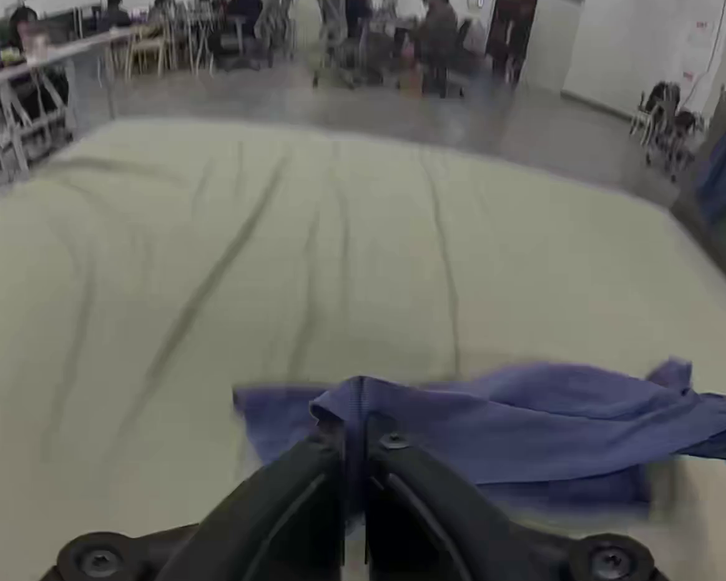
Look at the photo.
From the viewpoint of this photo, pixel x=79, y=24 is 420 centimetres away.
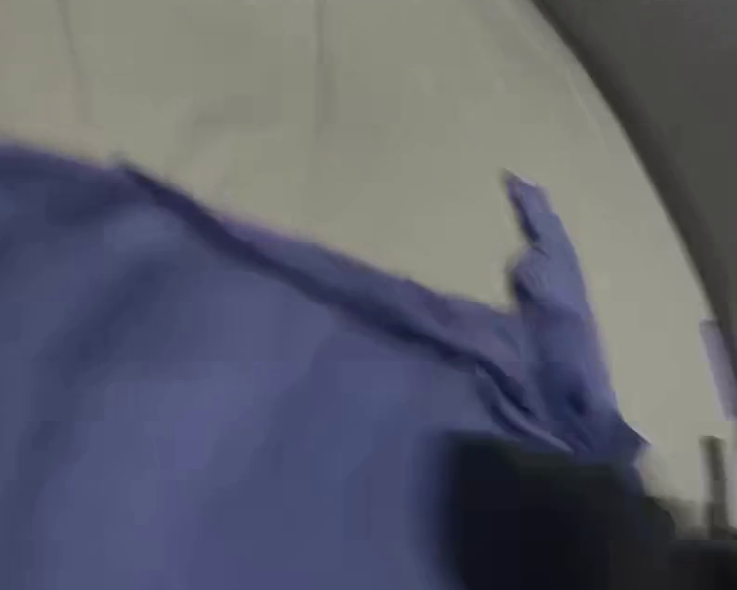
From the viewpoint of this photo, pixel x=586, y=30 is 113 centimetres away.
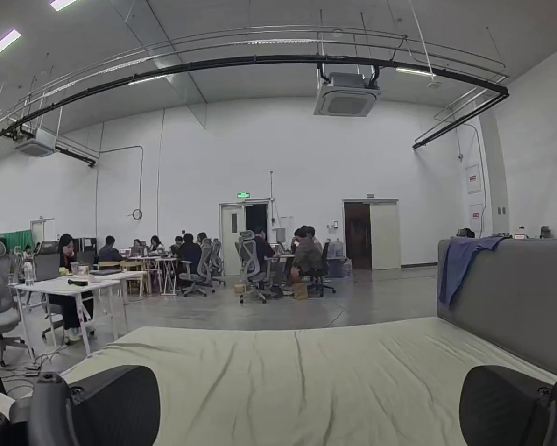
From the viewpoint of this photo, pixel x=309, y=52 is 530 centimetres away.
